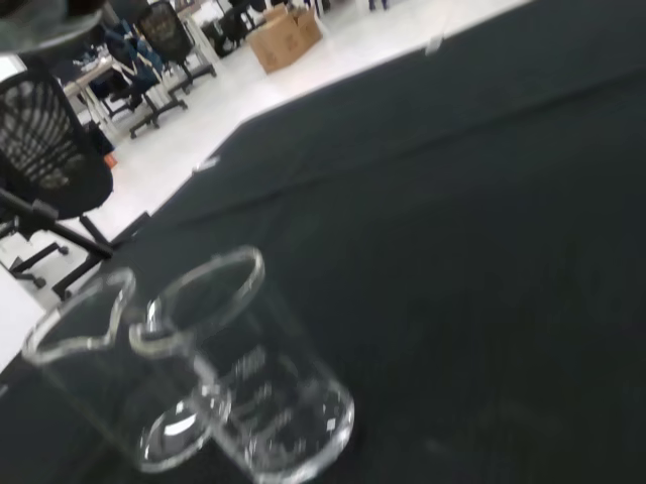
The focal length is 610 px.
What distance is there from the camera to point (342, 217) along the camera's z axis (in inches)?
19.63

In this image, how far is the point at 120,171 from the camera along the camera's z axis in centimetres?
419.7

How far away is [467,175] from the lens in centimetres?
45.1

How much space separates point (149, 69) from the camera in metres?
4.791

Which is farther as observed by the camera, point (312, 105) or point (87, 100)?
point (87, 100)

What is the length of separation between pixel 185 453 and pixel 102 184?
2.436 meters

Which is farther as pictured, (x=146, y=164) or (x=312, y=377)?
(x=146, y=164)

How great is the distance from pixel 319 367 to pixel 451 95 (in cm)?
40.0

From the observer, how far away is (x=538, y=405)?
253 millimetres

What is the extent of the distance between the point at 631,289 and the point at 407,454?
0.410 feet

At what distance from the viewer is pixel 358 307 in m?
0.378

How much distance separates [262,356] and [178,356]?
35 millimetres

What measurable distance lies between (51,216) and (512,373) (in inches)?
24.77

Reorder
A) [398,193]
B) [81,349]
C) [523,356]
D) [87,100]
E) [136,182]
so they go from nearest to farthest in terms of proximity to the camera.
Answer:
1. [523,356]
2. [81,349]
3. [398,193]
4. [136,182]
5. [87,100]

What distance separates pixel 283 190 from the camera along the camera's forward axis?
623 mm

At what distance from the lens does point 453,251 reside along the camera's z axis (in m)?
0.378

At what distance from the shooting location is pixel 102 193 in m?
2.584

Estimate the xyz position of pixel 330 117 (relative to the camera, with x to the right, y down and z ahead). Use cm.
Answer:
(0.7, -15.4, 75.6)

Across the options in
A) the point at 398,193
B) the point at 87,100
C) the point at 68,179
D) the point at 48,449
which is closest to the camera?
the point at 48,449

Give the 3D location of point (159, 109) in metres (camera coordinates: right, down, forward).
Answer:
(-1.294, -1.048, 4.857)

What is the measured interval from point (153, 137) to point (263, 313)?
4.648 metres

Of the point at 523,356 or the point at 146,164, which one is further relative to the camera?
the point at 146,164

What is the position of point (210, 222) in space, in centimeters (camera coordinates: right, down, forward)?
(-12.1, -2.2, 64.9)
